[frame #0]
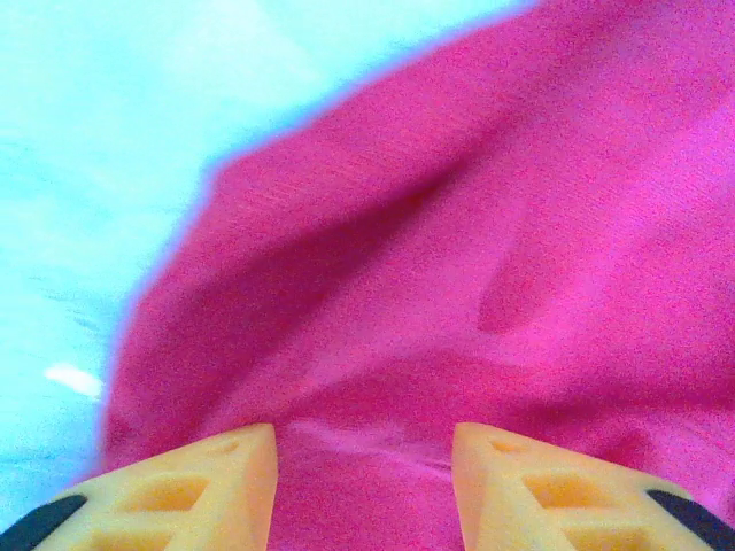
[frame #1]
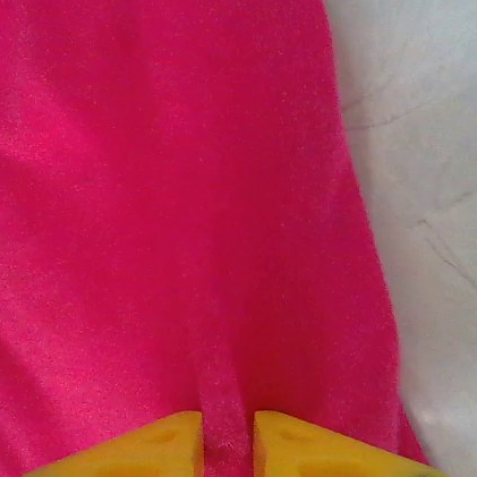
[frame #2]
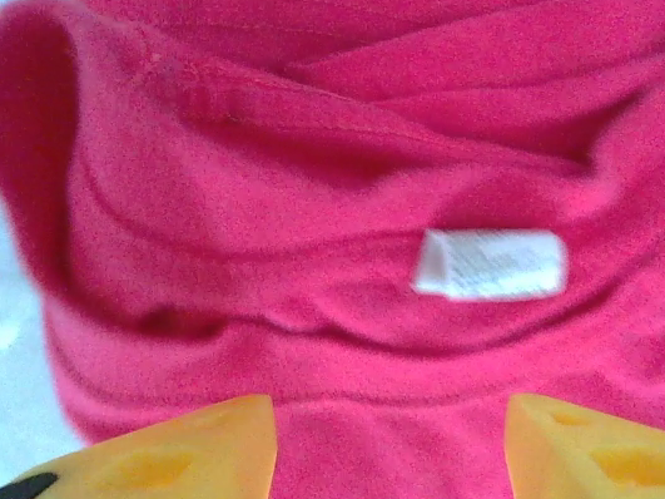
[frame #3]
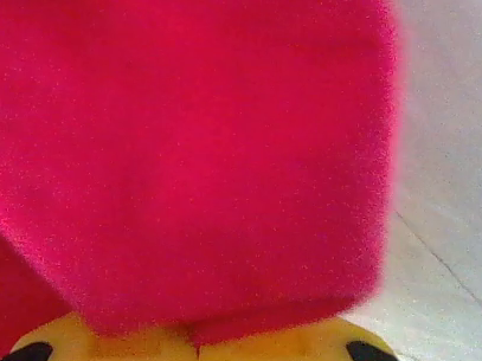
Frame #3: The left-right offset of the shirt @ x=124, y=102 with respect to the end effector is 1.1 centimetres to the left.
